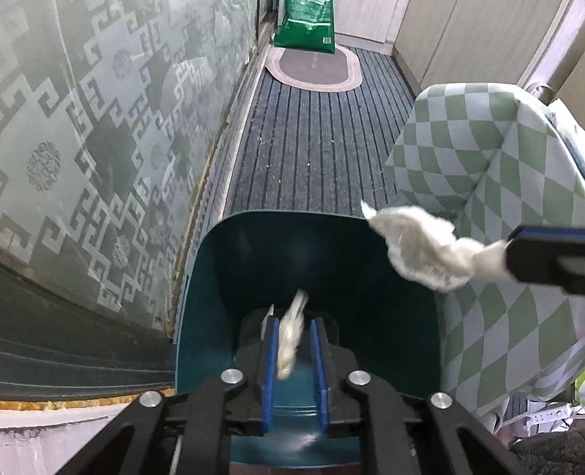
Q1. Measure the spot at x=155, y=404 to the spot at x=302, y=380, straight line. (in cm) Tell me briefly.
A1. Around 40.9 cm.

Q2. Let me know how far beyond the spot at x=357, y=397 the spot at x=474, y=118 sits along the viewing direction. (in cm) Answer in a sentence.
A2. The gap is 11.9 cm.

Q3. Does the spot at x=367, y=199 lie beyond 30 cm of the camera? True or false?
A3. True

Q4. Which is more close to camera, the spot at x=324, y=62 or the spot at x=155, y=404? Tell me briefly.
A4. Going with the spot at x=155, y=404.

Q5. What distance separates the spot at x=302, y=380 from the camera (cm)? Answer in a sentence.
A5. It's roughly 41.2 cm from the lens.

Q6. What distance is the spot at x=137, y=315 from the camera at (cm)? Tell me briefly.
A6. About 23.6 cm.

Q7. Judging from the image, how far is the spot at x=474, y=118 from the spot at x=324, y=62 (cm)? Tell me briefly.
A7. Somewhere around 98.7 cm.

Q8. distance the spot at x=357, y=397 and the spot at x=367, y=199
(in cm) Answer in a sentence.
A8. My estimate is 60.3 cm.

